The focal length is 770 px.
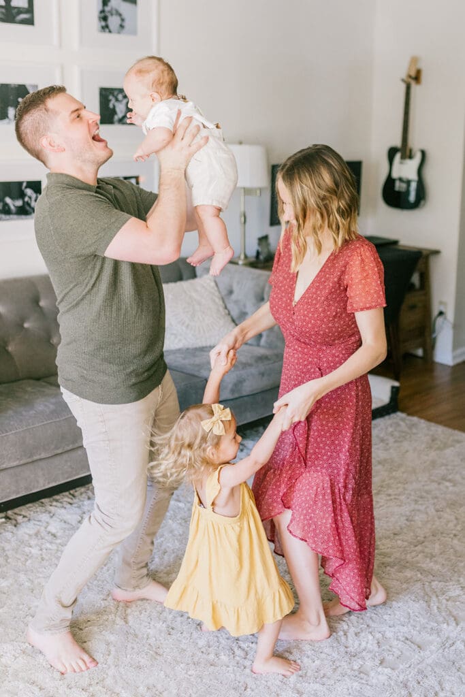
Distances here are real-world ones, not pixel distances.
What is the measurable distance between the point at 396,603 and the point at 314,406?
77cm

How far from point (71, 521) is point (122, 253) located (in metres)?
1.55

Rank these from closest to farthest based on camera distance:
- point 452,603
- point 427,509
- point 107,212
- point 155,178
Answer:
point 107,212, point 452,603, point 427,509, point 155,178

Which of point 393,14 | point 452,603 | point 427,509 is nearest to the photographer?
point 452,603

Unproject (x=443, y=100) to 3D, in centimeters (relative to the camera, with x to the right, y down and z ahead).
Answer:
(135, -159, 495)

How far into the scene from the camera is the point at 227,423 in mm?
2012

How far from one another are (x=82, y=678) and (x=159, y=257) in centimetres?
118

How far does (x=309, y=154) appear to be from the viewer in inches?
78.1

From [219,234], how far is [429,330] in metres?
3.47

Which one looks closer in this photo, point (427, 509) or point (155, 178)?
point (427, 509)

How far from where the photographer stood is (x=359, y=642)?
224 centimetres

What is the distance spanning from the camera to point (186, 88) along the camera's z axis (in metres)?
4.23

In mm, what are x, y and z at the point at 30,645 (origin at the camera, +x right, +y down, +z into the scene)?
(-582, 858, 2225)

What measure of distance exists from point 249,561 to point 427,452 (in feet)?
5.84

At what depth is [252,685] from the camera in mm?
2062

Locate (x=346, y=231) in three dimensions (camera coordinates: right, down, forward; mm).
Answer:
(298, -308, 2020)

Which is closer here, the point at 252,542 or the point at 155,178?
the point at 252,542

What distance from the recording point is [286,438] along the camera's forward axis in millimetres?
2191

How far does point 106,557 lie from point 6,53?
2.43m

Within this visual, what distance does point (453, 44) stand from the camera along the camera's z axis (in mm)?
4836

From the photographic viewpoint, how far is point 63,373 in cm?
203

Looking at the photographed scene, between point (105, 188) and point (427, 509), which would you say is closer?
point (105, 188)

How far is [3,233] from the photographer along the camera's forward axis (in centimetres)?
365
